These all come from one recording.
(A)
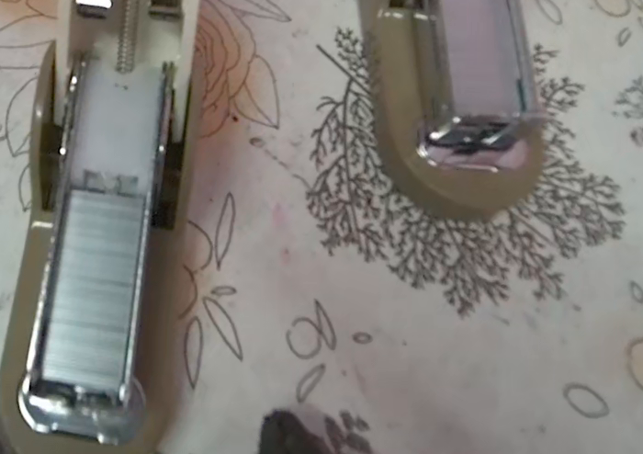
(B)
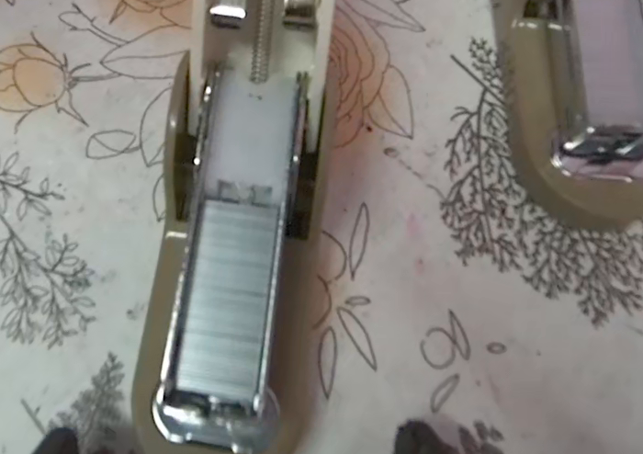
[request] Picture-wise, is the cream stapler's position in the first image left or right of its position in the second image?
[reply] left
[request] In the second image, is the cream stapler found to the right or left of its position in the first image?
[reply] right
